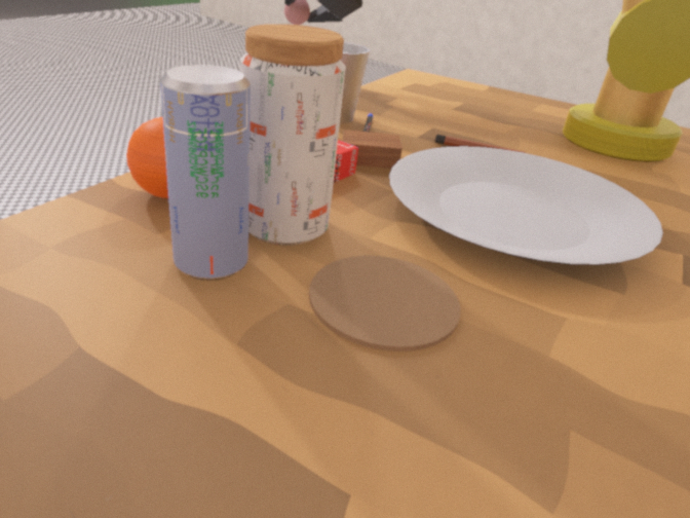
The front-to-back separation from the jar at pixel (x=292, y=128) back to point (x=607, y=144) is 30.7 cm.
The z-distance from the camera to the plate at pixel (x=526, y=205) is 51.6 cm.
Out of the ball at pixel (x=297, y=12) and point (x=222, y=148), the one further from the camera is the ball at pixel (x=297, y=12).
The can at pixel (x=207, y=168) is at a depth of 31.4 cm.
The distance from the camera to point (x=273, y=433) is 26.1 cm.
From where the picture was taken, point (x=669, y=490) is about 26.3 cm away.
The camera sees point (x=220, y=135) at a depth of 30.6 cm.
